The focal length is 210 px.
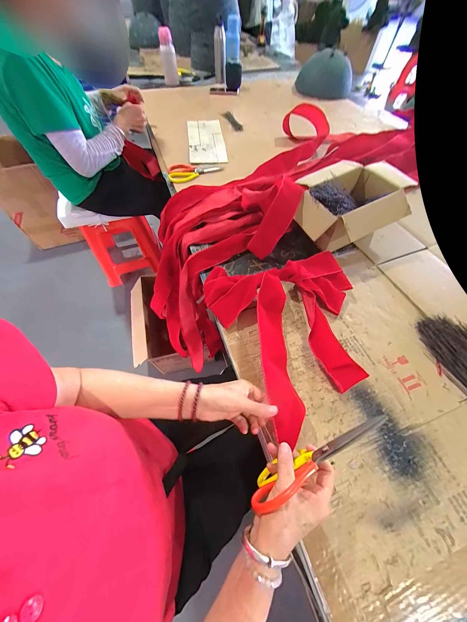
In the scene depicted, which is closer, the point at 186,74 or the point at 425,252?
the point at 425,252

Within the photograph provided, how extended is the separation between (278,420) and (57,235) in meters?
1.900

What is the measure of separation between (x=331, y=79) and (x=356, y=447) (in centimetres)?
173.0

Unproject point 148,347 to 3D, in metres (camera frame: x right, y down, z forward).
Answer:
(-0.481, 0.207, 1.205)

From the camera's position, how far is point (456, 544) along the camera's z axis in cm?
30.2

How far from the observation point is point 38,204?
50.42 inches

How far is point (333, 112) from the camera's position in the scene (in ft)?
3.784

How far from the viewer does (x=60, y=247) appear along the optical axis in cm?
160.3

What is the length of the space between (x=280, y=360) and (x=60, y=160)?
1048mm

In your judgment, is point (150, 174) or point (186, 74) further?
point (186, 74)

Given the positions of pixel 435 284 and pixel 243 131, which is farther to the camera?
pixel 243 131

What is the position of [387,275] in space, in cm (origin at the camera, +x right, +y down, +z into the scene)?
(39.8, -9.2, 54.9)

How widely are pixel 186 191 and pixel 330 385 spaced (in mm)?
662

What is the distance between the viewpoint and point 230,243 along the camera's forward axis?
55.9 cm

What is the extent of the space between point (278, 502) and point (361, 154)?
0.975 meters

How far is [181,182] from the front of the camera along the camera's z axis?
29.56 inches

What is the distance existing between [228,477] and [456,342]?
1.762 feet

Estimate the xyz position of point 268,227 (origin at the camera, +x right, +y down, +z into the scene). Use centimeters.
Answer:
(8.8, -20.7, 52.7)

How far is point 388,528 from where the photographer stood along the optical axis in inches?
12.27

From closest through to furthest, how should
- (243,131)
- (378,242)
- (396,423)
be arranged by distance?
1. (396,423)
2. (378,242)
3. (243,131)

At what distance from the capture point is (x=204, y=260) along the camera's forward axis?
1.783 feet

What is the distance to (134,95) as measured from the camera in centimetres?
93.6

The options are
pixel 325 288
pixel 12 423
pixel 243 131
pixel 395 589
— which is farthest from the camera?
pixel 243 131
